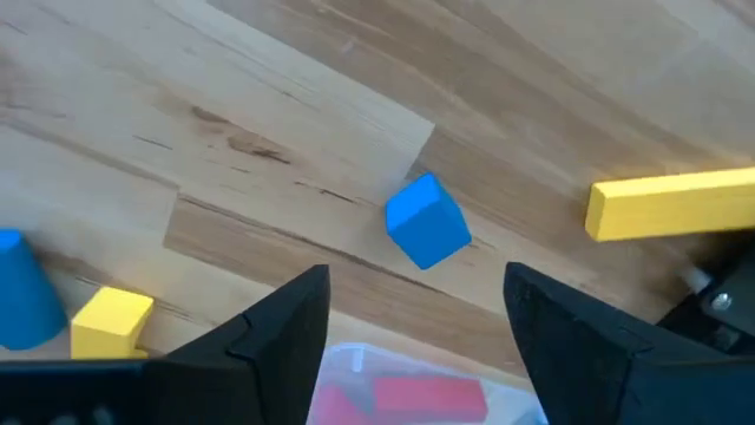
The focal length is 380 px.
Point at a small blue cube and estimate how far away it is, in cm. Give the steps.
Position in the image: (427, 221)
Edges: (401, 190), (450, 255)
Size in the image = sqrt((450 - 401)^2 + (255 - 190)^2) = 81 px
Actual size ≈ 4.1 cm
Distance = focal length * actual size / size in the image = 380 * 4.1 / 81 = 19.2 cm
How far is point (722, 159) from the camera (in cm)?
20.0
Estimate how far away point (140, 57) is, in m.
0.167
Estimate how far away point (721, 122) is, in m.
0.189
